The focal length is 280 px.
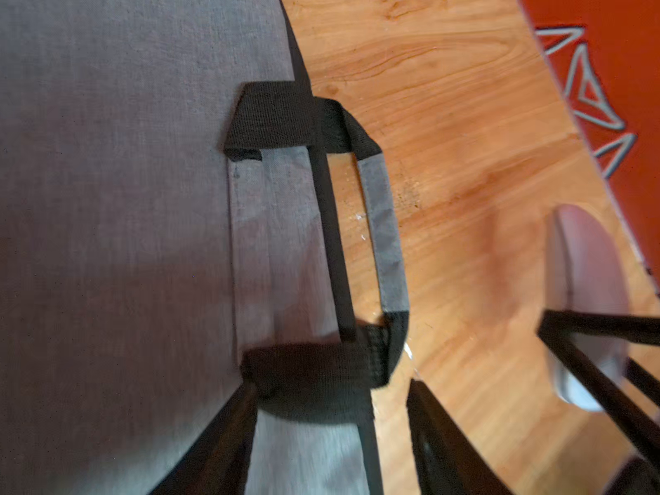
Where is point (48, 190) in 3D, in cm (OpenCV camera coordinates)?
(-11.5, -2.2, 11.1)

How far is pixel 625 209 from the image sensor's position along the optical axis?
0.333m

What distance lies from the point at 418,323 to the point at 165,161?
0.616 ft

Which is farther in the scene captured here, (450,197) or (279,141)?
(450,197)

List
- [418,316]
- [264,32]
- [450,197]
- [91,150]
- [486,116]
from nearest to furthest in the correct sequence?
1. [91,150]
2. [264,32]
3. [418,316]
4. [450,197]
5. [486,116]

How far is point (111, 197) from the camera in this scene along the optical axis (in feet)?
0.388

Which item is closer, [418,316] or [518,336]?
[418,316]

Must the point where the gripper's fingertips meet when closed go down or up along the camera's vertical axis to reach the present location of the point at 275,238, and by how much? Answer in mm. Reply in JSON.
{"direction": "up", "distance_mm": 53}

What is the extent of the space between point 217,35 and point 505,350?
294 mm

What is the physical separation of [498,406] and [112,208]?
282 mm

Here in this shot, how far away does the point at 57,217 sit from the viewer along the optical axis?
0.362 feet

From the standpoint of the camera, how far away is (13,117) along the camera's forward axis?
0.366ft

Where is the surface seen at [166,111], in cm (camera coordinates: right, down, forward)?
(-8.0, -6.2, 13.3)

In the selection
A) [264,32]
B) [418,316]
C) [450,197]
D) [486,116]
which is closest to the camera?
[264,32]

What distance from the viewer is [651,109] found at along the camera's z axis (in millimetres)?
309

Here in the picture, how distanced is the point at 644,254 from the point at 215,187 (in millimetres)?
463

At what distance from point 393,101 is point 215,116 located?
0.155 meters

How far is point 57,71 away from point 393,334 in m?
0.223

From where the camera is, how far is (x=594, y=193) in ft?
0.999

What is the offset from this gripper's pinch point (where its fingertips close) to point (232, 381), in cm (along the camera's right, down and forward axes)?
(-4.6, 1.2, 3.9)

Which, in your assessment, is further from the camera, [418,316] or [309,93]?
[418,316]

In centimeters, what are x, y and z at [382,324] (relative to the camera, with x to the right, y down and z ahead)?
(3.7, 5.1, 19.9)

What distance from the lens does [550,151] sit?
11.48 inches

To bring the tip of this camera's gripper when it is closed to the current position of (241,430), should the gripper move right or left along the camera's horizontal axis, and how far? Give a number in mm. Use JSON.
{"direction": "left", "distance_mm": 24}

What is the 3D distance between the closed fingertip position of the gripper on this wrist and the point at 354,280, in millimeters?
105

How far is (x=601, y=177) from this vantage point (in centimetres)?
31.4

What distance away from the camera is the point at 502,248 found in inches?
9.77
